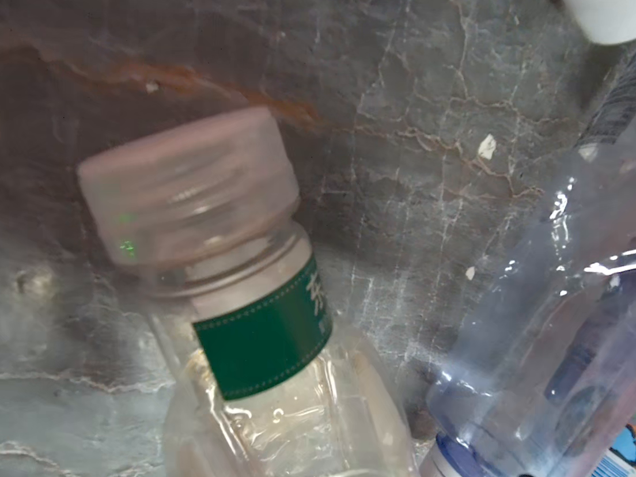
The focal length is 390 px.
Less than 3 cm between the lens and the green-labelled bottle at (x=267, y=329)? No.
Compare pixel (x=178, y=163) with pixel (x=574, y=313): which one is closer to the camera? Pixel (x=178, y=163).
I want to know how far pixel (x=152, y=408) is from the camera. 12.1 cm.
